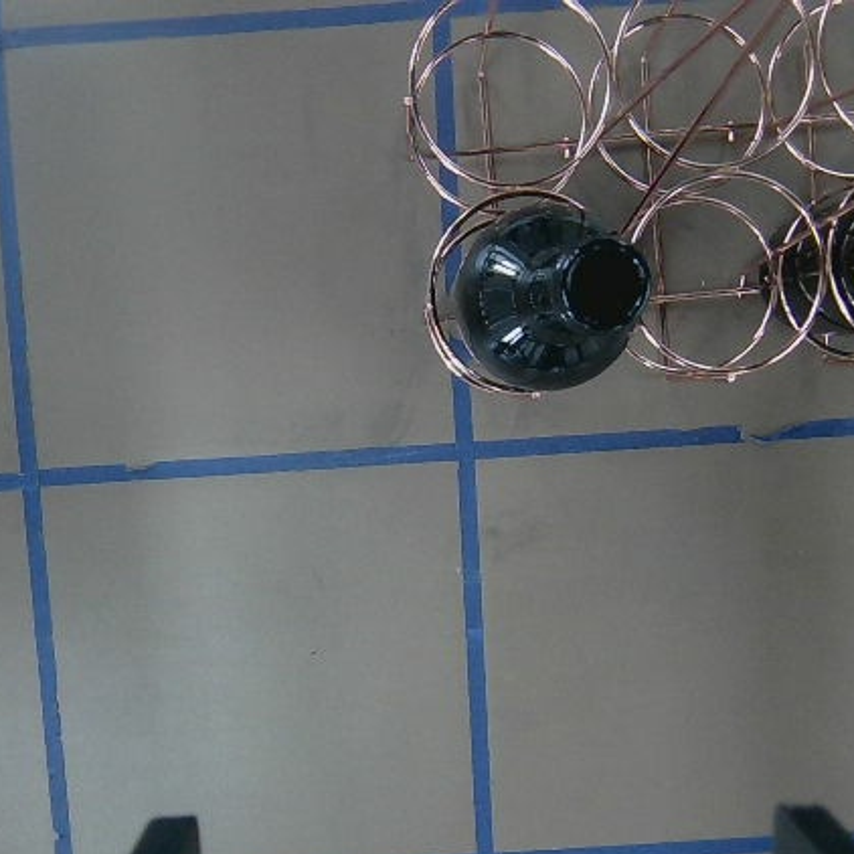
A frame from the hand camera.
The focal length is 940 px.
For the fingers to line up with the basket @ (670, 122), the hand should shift 0.126 meters to the right.
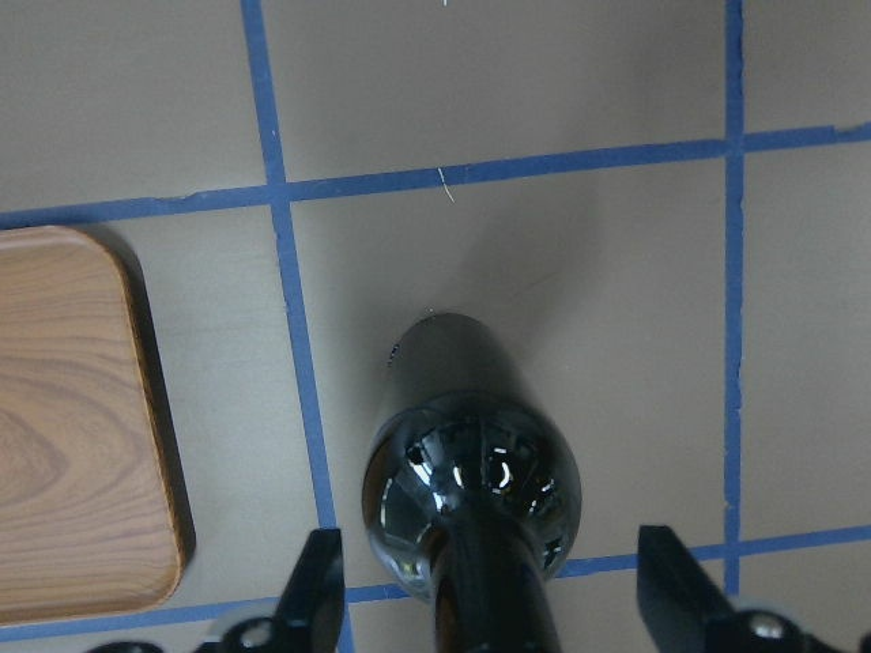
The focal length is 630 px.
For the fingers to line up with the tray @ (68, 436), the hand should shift 0.218 meters to the left.
